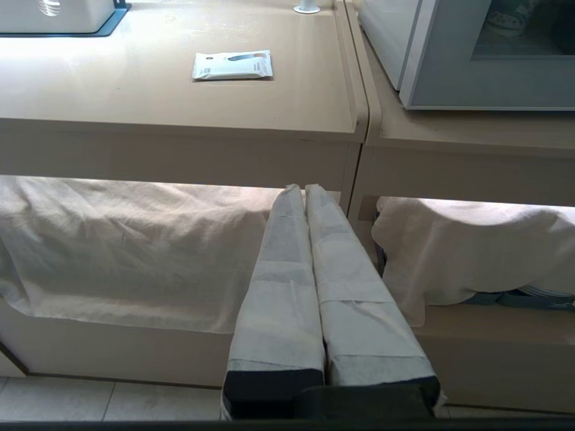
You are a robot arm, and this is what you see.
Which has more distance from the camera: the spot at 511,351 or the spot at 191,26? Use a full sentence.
Comparing the spot at 511,351 and the spot at 191,26, the more distant object is the spot at 511,351.
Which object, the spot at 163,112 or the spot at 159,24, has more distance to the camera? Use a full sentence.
Of the spot at 163,112 and the spot at 159,24, the one with the larger depth is the spot at 159,24.
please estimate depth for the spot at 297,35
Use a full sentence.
The camera sees the spot at 297,35 at a depth of 0.738 m.
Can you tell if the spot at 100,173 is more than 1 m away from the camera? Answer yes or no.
No.
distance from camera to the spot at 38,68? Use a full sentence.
Looking through the camera, the spot at 38,68 is about 0.604 m away.
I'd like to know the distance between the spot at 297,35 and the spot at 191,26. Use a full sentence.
In the real scene, the spot at 297,35 and the spot at 191,26 are separated by 0.213 m, point to point.
